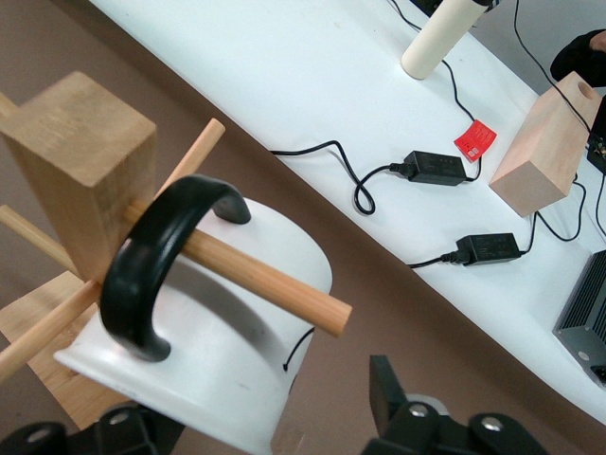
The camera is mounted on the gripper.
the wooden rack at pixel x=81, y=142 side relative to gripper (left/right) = left
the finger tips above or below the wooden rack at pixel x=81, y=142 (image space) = below
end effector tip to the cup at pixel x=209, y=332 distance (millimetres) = 54
